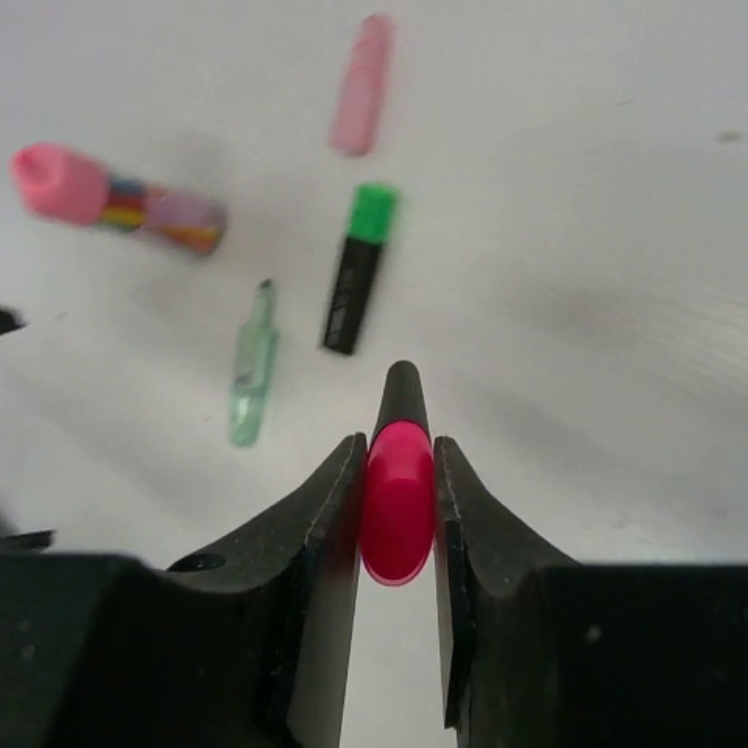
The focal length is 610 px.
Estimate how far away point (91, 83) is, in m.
0.52
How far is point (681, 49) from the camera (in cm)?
30.1
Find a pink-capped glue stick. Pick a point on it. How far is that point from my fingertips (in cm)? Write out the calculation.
Where the fingertips would meet: at (401, 451), depth ≈ 14.9 cm
Pink-capped glue stick: at (64, 186), depth ≈ 33.7 cm
Ahead = object depth − fingertip depth = 33.7 − 14.9 = 18.8 cm
Right of the fingertips ≈ -19.6 cm
Down from the fingertips ≈ -12.6 cm
Total distance = √(ahead² + right² + down²) = √(18.8² + (-19.6)² + (-12.6)²) = 29.9 cm
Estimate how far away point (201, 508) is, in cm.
45.1
